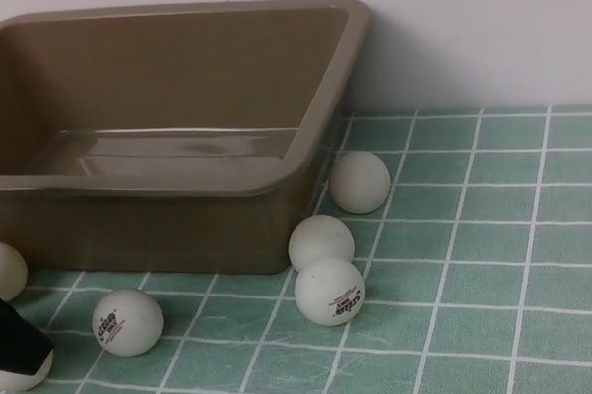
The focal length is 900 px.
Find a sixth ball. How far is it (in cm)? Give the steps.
Pixel: (361, 180)
Opposite edges: (359, 151), (359, 214)
Size in the image = 214 − 151 = 63 px
True size ≈ 4.0 cm
Depth = focal length × true size / size in the image = 900 × 4.0 / 63 = 57.1 cm
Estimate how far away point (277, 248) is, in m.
0.545
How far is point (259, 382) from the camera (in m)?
0.504
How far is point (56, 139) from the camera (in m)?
0.742
